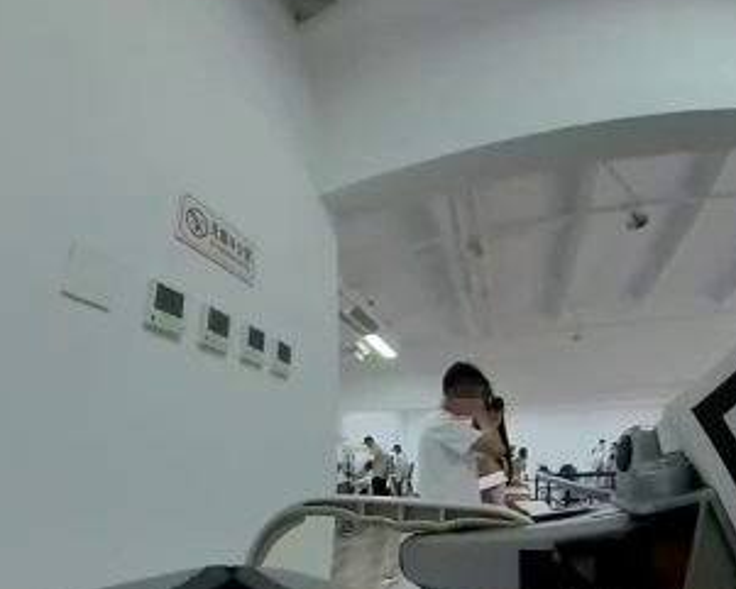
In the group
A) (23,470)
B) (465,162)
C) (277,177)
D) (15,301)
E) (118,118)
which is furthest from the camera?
(465,162)

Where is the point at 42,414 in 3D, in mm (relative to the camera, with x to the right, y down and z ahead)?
(-397, 135, 321)

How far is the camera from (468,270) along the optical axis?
4.695 meters

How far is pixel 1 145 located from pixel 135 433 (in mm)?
484

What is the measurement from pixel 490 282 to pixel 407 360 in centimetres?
157.0

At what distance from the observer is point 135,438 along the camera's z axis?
45.3 cm

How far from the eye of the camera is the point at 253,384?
79.3 cm

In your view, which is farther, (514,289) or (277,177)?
(514,289)

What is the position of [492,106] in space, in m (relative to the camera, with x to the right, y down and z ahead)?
(0.472, -0.675, 1.396)

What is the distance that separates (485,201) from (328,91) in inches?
93.28

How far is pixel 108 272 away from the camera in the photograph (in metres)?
0.486

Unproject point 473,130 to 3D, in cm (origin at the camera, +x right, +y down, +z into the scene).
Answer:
(38.7, -57.6, 138.6)

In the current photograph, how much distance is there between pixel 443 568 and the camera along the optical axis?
136 millimetres

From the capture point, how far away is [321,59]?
71.73 inches

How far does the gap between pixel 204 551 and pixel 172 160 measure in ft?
2.618

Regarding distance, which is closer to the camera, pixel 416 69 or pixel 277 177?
pixel 277 177

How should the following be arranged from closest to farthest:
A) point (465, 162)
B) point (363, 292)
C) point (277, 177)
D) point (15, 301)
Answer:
point (15, 301) < point (277, 177) < point (465, 162) < point (363, 292)

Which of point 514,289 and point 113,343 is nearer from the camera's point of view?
point 113,343

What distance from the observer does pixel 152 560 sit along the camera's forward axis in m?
0.411

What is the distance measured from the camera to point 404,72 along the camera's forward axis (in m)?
1.597

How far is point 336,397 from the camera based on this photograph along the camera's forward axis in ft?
4.078

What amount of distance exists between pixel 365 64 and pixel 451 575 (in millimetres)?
1946

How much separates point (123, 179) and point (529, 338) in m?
6.327
